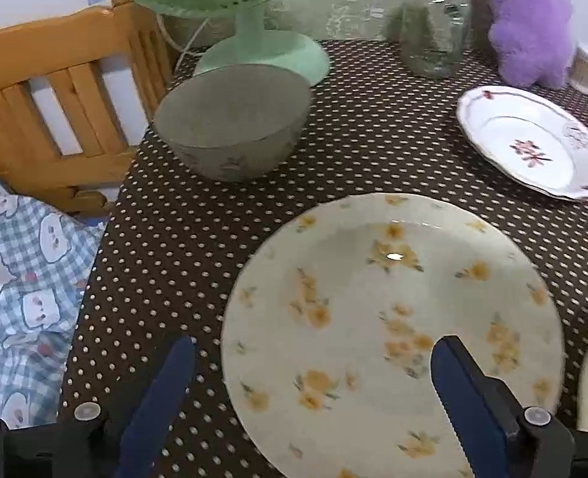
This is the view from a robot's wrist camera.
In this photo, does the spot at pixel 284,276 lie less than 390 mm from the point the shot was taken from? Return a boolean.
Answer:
True
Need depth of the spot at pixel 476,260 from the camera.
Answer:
226 mm.
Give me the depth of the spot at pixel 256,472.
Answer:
186 mm.
